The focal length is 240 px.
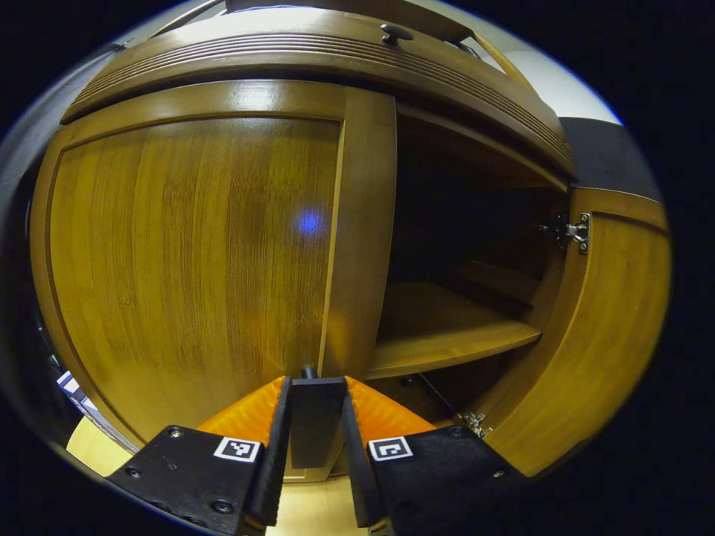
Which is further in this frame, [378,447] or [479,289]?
[479,289]

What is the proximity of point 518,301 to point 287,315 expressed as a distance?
31.3 centimetres

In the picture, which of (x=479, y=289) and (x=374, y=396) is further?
(x=479, y=289)

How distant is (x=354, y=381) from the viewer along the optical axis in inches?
5.19

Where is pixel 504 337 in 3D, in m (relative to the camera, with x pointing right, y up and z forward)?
(0.181, -0.091, 0.236)

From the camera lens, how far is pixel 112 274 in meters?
0.085

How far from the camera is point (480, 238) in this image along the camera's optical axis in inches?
14.21

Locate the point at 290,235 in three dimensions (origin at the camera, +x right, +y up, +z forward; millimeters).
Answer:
(-35, 20, 121)

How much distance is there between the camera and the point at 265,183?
109 millimetres

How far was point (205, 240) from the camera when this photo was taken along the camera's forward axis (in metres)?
0.105

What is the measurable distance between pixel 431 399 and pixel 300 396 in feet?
1.544

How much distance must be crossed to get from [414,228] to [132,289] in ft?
1.325

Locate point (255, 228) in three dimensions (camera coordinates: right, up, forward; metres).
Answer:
(-0.052, 0.023, 0.113)

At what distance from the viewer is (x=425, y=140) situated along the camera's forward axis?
0.170 meters

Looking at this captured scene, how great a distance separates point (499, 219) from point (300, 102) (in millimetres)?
334

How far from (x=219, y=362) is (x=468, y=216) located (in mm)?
423

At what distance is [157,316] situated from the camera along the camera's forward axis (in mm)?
103

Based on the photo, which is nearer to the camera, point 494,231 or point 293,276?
point 293,276

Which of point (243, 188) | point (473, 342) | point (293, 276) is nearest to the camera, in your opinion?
point (243, 188)

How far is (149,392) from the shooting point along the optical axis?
0.108 metres

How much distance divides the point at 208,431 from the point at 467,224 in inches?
17.58

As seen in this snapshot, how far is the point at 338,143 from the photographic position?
114 mm

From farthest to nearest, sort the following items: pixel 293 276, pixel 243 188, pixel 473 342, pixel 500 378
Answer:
pixel 500 378 → pixel 473 342 → pixel 293 276 → pixel 243 188
